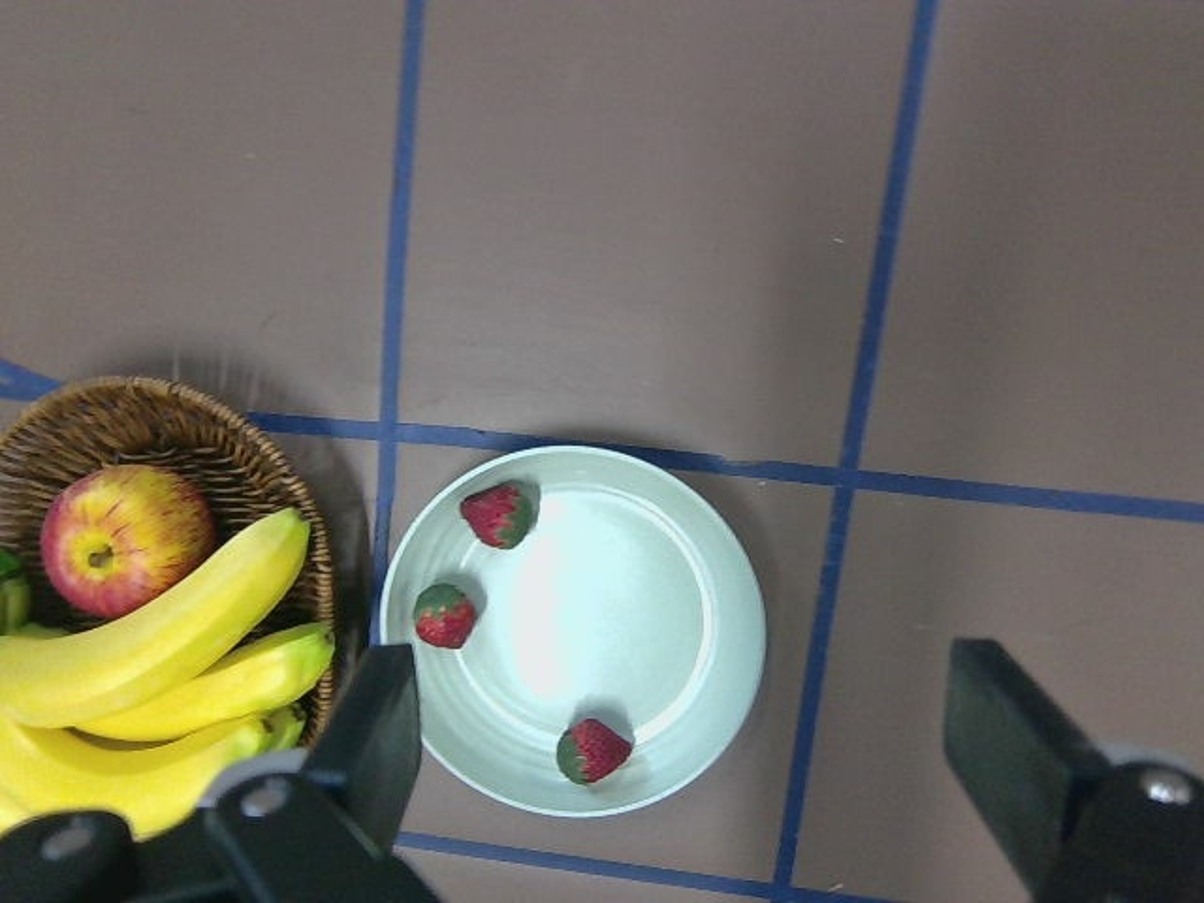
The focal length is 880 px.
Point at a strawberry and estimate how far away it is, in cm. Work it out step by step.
Pixel: (591, 751)
Edges: (566, 775), (611, 730)
Apparent size = √((611 − 566)² + (775 − 730)²) = 64 px
Actual size ≈ 3.3 cm
Depth = focal length × actual size ÷ apparent size = 880 × 3.3 ÷ 64 = 45.4 cm
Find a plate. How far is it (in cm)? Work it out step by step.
Pixel: (621, 619)
Edges: (507, 456), (647, 803)
Apparent size = √((647 − 507)² + (803 − 456)²) = 374 px
Actual size ≈ 19.6 cm
Depth = focal length × actual size ÷ apparent size = 880 × 19.6 ÷ 374 = 46.1 cm
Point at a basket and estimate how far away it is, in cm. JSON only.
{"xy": [102, 422], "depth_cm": 45.3}
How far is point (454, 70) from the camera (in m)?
0.429
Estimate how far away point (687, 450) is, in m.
0.448
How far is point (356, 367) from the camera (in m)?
0.460
